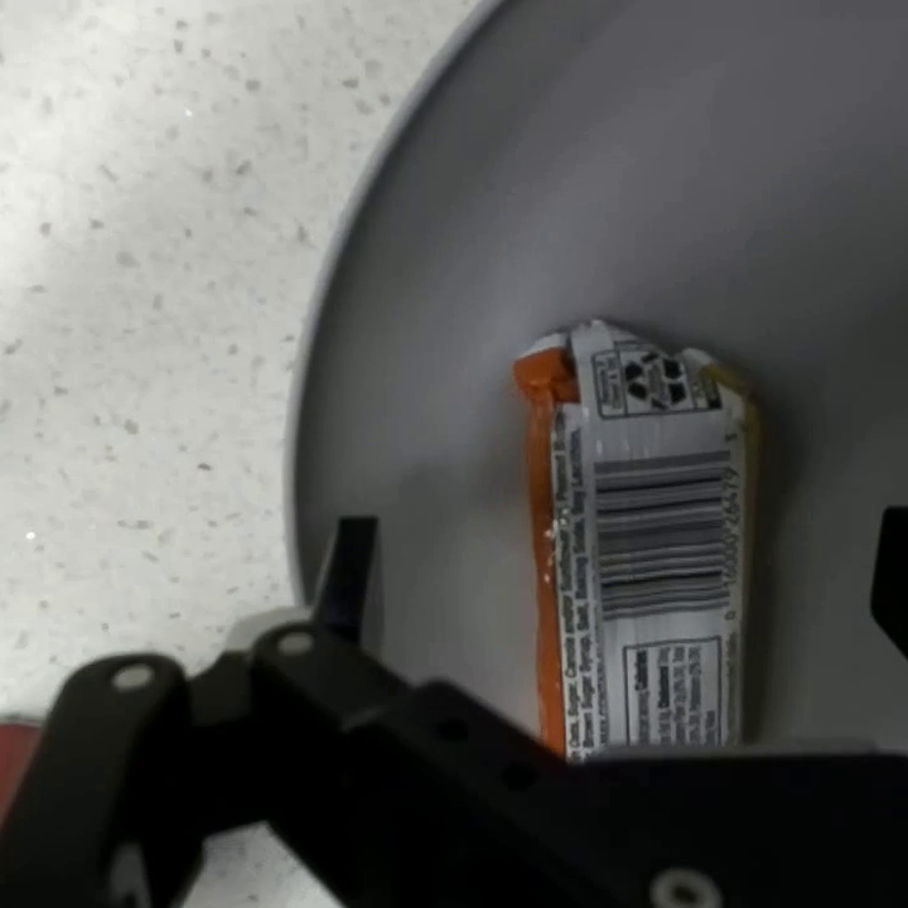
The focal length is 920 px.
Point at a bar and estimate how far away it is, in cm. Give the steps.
Pixel: (648, 505)
Endpoints: (535, 542), (749, 528)
Apparent size = √((749 − 535)² + (542 − 528)²) = 214 px
Real size ≈ 4.0 cm
Distance = focal length × real size ÷ apparent size = 920 × 4.0 ÷ 214 = 17.2 cm
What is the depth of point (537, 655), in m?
0.189
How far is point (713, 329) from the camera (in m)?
0.186
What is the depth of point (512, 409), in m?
0.189
